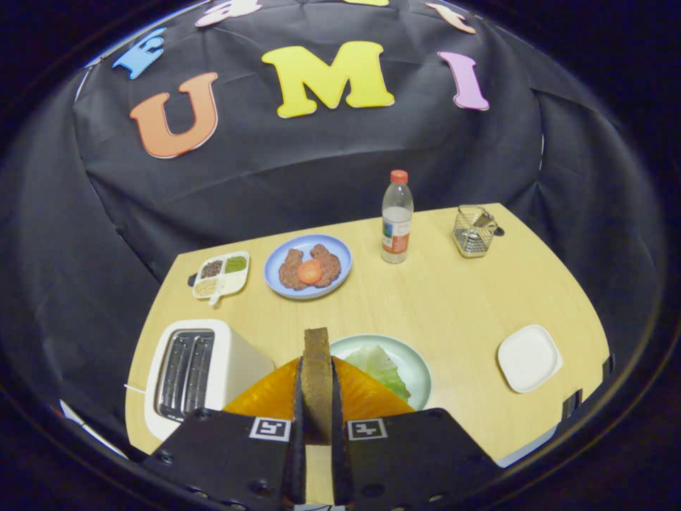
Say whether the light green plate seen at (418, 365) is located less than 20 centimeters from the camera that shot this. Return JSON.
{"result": false}
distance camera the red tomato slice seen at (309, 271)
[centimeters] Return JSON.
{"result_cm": 50.1}
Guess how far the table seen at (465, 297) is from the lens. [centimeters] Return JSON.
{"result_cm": 42.4}
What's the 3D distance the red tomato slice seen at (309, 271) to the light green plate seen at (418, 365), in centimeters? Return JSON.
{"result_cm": 31.7}
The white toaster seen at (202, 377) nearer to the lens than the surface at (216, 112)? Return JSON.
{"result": true}
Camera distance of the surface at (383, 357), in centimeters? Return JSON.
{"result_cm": 32.8}
